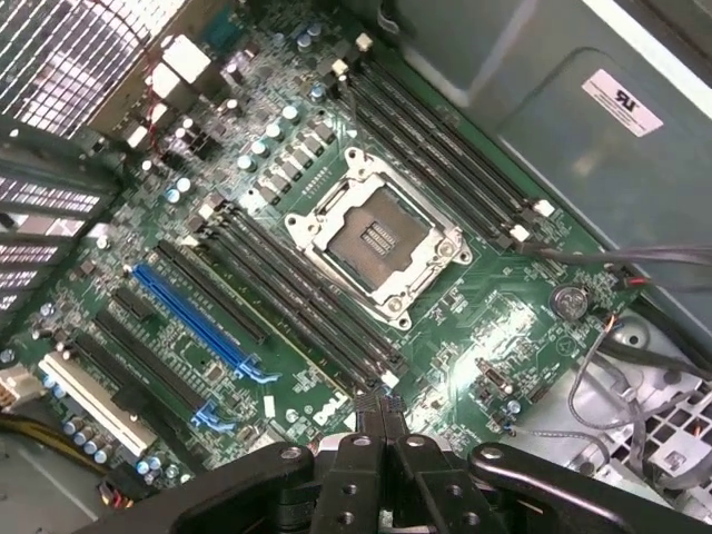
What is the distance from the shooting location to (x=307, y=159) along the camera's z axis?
0.269 m

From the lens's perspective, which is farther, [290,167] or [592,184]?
[290,167]

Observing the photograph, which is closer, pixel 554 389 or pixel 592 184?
pixel 592 184

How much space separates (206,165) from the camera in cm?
27.8

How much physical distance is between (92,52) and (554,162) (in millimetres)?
246

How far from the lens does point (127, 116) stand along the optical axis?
261 millimetres

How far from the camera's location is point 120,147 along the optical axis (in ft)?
0.887

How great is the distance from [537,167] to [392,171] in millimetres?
87

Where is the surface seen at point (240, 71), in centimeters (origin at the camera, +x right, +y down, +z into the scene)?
(-7.2, -12.6, 27.4)

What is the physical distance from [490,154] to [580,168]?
0.060 m

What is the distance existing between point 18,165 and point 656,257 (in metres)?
0.293

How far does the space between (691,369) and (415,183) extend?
8.53 inches

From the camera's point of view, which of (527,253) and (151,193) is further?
(151,193)

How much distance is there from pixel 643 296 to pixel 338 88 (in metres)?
0.238

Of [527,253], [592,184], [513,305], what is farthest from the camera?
[513,305]

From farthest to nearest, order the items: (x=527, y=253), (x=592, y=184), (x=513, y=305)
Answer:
(x=513, y=305)
(x=527, y=253)
(x=592, y=184)

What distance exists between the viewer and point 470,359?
0.277 m

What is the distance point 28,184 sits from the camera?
212mm

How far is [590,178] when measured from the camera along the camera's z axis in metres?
0.225

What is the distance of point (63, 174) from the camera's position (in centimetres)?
23.2

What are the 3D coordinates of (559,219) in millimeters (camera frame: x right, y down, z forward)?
(127, -33, 272)

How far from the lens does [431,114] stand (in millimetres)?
267

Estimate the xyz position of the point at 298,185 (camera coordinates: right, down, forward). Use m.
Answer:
(-0.035, -0.055, 0.276)
